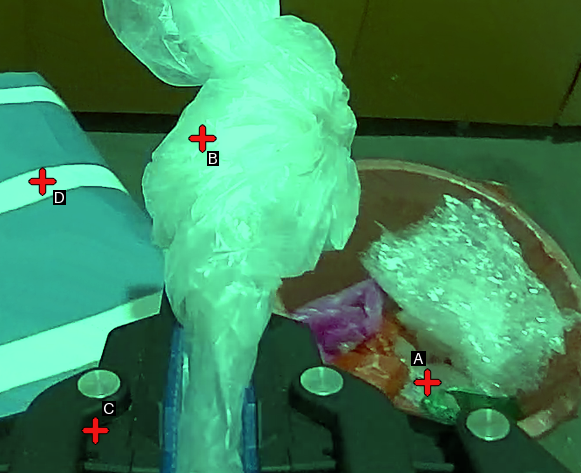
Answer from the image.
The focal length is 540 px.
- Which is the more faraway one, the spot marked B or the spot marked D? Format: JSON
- {"result": "spot marked D"}
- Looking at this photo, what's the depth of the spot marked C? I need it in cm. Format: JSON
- {"result_cm": 7.3}
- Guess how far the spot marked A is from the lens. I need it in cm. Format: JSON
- {"result_cm": 44.9}
